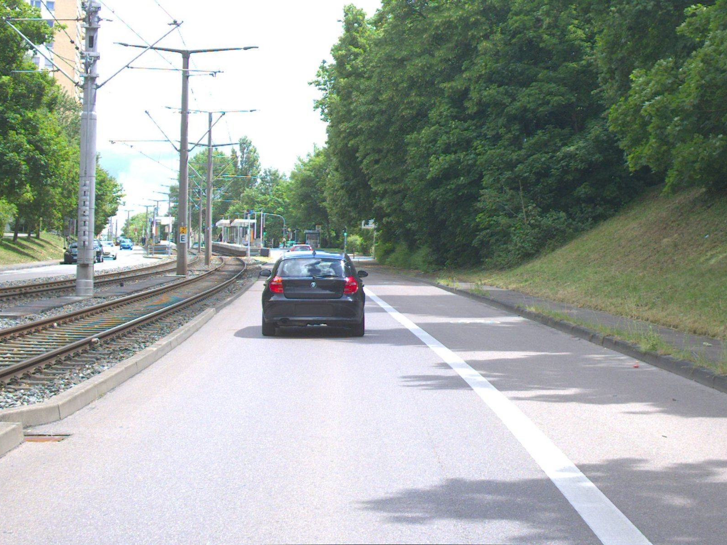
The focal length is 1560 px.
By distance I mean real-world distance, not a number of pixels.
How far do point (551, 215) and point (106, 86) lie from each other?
2339 centimetres

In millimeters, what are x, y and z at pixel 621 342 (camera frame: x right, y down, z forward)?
(3821, 1029, 23026)

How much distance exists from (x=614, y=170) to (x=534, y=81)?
6.15 metres

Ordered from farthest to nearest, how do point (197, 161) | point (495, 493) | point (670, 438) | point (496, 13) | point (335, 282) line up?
point (197, 161) → point (496, 13) → point (335, 282) → point (670, 438) → point (495, 493)

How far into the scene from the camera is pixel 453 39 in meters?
67.5

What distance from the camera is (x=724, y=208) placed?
144 ft

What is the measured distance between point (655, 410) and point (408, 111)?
5553 centimetres

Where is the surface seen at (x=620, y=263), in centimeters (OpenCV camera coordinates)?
(722, -25, 4364)

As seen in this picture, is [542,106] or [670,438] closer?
[670,438]

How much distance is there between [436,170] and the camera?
65.5 m

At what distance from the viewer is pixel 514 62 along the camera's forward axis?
62206mm

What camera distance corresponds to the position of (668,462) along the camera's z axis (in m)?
11.3

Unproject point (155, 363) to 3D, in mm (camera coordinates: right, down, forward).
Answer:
(-2502, 1086, 18775)

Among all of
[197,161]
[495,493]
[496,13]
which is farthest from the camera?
[197,161]

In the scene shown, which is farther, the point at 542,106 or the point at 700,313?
the point at 542,106

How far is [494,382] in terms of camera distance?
57.2ft

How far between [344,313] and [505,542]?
16.5 meters

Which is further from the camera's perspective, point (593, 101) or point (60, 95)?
point (60, 95)

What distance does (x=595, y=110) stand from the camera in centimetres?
6096

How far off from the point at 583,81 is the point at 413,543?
176ft

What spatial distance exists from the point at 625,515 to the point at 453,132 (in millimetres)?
57011

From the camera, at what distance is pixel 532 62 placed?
61.9 m

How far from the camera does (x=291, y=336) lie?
25411mm
